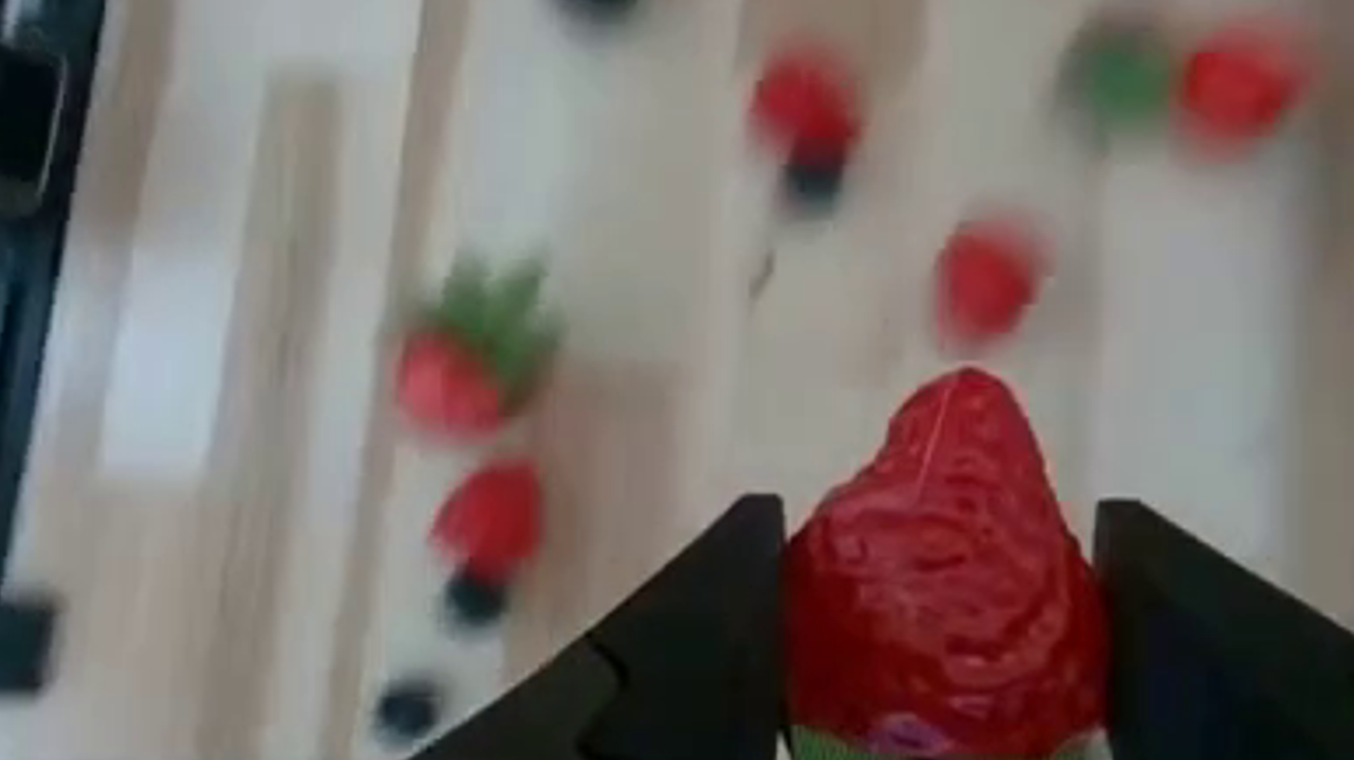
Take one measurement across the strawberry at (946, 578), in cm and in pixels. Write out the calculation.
Actual size ≈ 3.5 cm
Edges: (946, 376), (946, 758)
Apparent size = 758 − 376 = 382 px
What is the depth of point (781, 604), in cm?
9.1
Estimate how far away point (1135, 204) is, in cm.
26.5
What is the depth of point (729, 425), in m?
0.27
